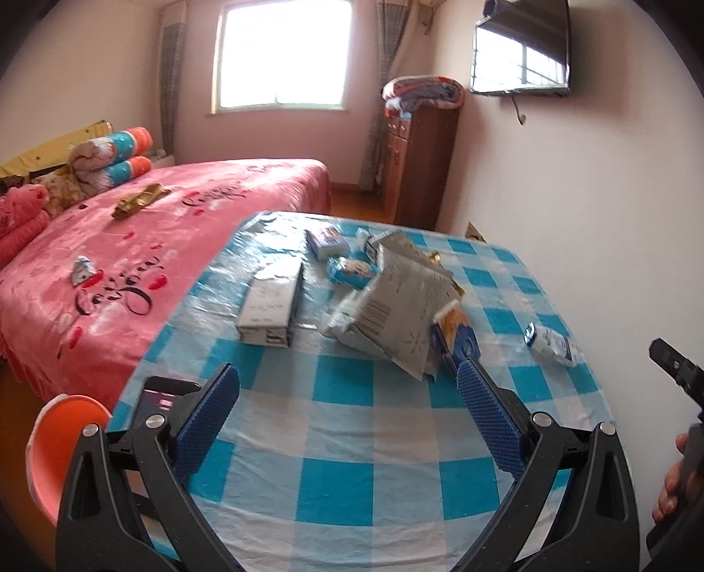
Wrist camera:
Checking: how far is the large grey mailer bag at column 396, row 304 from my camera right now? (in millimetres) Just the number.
258

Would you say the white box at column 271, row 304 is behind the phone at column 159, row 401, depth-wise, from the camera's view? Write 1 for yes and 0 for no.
1

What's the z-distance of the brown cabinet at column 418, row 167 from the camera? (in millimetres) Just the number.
1548

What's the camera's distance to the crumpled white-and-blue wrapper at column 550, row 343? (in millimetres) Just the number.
281

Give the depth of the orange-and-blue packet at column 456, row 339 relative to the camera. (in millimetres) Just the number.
260

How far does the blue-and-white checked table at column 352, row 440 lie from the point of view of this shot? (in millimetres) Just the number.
199

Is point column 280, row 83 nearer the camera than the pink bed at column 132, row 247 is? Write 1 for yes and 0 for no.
0

